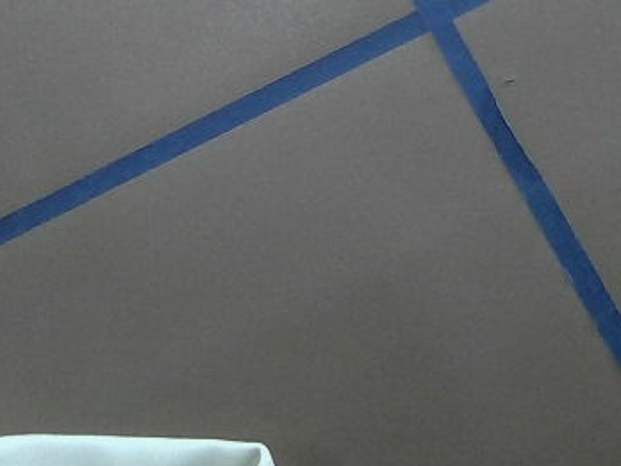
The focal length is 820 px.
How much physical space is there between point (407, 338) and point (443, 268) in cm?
2.9

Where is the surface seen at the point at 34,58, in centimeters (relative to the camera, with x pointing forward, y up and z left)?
(33.4, 7.3, 11.5)

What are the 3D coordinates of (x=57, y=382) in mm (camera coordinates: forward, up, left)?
(314, -58, 97)

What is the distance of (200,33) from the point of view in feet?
1.090

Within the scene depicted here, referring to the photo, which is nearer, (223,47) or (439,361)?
(439,361)

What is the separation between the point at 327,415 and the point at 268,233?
7.1cm

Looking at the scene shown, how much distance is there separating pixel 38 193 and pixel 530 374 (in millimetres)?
200

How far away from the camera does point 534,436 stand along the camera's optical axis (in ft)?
1.001

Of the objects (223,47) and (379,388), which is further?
(223,47)

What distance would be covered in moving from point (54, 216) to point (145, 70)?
7.0 centimetres

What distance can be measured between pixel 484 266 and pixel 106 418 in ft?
0.502

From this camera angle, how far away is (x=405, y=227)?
31.7cm

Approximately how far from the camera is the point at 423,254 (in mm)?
316

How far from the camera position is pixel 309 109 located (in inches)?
12.82

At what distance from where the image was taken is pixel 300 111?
0.326 m

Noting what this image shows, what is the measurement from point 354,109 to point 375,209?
4.1 centimetres

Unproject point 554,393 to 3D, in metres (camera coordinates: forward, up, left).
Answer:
(0.307, -0.057, -0.086)

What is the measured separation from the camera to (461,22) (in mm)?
329

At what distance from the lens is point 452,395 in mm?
308

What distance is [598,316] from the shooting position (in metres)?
0.310
